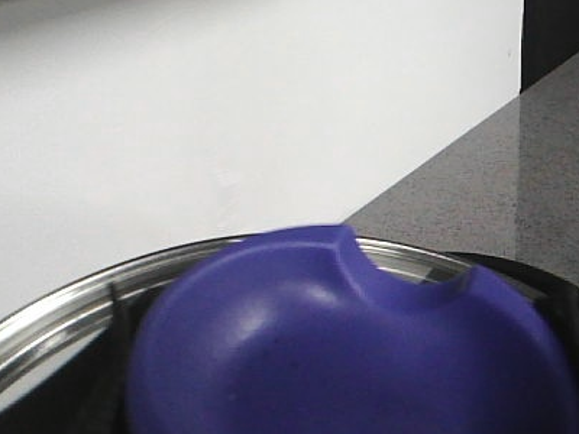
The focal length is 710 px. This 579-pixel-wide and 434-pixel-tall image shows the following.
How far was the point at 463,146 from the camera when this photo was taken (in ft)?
2.545

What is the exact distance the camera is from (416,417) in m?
0.088

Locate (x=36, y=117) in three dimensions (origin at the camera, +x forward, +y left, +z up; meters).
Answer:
(0.430, 0.146, 0.059)

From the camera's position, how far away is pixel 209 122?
526mm

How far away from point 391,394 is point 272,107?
492 mm

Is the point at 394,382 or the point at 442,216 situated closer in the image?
the point at 394,382

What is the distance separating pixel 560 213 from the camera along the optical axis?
649 millimetres

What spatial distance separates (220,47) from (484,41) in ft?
1.287

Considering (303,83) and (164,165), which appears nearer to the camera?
(164,165)

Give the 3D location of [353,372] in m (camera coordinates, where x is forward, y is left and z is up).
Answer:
(0.093, -0.008, -0.020)

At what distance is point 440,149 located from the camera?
78.5 cm

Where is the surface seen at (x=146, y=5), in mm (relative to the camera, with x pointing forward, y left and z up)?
(456, 91, 135)

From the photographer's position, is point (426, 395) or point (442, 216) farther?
point (442, 216)

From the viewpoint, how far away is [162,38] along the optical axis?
1.554ft

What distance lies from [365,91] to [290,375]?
0.577 metres

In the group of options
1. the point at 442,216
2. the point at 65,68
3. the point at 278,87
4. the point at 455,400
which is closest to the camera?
the point at 455,400

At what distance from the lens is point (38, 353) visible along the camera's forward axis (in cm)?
27.5

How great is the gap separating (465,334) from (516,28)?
31.98 inches

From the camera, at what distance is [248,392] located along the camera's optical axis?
9.2cm

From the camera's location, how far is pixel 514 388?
88 mm

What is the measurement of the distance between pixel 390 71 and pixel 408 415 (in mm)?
610

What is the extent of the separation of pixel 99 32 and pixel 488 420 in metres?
0.403

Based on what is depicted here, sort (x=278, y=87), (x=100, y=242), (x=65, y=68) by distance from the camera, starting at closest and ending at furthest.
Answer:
(x=65, y=68) < (x=100, y=242) < (x=278, y=87)
